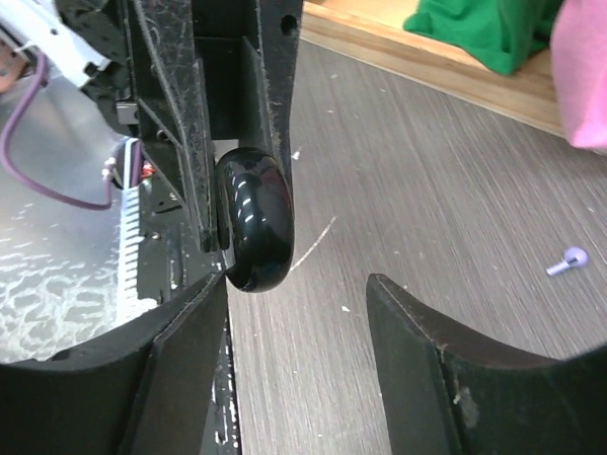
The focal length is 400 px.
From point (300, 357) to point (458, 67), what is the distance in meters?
0.320

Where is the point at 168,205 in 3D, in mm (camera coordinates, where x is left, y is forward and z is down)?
(161, 474, -26)

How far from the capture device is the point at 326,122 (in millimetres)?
467

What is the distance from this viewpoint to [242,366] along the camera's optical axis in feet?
1.209

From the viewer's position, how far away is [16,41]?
661mm

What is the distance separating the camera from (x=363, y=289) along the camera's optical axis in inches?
14.51

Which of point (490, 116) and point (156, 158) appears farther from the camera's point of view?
point (490, 116)

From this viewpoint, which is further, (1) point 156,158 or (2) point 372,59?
(2) point 372,59

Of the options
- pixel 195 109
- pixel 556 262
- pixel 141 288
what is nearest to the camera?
pixel 195 109

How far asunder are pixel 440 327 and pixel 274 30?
121 millimetres

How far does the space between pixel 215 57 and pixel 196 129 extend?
0.181 feet

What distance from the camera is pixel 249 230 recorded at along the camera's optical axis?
0.379 ft

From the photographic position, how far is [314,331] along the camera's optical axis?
36.4 cm

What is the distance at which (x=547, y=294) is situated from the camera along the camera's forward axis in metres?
0.323

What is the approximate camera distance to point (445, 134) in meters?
0.416

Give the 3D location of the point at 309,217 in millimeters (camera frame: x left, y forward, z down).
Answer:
(-6, 418, -10)

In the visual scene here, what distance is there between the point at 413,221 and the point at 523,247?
9.6 cm

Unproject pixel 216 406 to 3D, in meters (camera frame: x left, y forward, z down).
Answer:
(0.079, 0.359, 0.164)

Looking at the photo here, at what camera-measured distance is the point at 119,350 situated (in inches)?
2.98

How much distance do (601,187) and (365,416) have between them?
28.4 centimetres

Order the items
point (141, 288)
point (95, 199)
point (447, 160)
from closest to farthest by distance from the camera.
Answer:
point (447, 160)
point (141, 288)
point (95, 199)

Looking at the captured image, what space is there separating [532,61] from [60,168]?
60.4cm
